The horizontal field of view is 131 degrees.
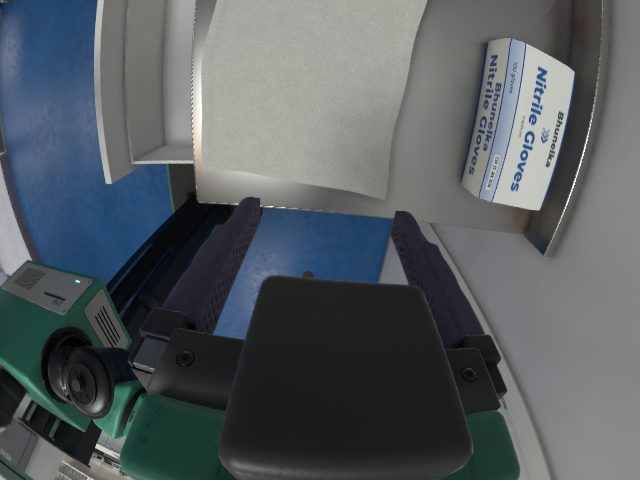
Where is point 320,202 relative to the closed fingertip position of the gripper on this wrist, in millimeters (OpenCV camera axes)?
(-4, -39, 229)

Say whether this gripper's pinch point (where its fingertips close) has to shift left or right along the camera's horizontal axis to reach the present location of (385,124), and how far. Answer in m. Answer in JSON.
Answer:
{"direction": "right", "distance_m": 0.080}

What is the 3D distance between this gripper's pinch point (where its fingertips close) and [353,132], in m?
0.215

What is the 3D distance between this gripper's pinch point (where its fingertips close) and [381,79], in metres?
0.240

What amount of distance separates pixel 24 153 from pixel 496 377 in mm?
2599

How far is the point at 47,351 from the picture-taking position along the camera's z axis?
21.5cm

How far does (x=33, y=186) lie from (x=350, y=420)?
101.48 inches

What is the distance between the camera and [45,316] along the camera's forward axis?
0.254 meters

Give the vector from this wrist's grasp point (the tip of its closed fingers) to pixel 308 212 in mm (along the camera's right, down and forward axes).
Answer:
(-62, -123, 1229)

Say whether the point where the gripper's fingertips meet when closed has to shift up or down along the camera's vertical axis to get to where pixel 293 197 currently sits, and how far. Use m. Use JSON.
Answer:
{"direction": "up", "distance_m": 0.046}

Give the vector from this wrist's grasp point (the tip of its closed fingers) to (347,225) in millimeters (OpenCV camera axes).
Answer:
(136, -60, 1260)

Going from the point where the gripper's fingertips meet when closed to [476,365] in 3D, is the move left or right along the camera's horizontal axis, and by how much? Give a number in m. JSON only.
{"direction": "right", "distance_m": 0.035}

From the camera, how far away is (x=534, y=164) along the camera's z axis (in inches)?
11.17

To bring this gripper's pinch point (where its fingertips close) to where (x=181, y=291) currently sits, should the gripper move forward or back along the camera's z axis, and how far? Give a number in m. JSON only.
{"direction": "back", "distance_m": 0.081}

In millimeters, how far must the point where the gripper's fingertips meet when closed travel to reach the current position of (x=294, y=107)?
223

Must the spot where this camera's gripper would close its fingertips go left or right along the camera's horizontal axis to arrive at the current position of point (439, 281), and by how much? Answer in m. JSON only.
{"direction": "right", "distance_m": 0.044}

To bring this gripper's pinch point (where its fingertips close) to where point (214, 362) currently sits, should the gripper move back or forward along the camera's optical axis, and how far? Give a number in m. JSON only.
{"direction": "back", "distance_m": 0.113}

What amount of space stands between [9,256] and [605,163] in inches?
161.65

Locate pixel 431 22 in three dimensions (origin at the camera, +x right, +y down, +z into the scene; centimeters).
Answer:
(14.1, -27.6, 26.0)

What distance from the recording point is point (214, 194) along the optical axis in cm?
39.4
